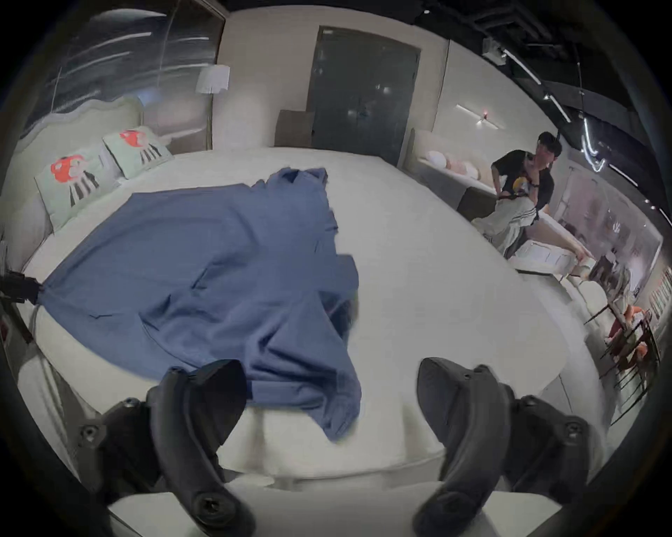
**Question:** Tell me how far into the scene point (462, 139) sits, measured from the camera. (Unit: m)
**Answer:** 2.358 m.

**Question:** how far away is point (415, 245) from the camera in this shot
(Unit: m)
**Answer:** 0.324 m.

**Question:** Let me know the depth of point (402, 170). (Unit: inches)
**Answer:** 107.4 in.

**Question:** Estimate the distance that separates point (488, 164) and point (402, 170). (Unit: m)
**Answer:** 1.604 m.

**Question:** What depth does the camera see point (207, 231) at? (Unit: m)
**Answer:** 0.262 m.

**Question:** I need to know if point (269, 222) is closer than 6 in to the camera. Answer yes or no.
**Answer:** No.

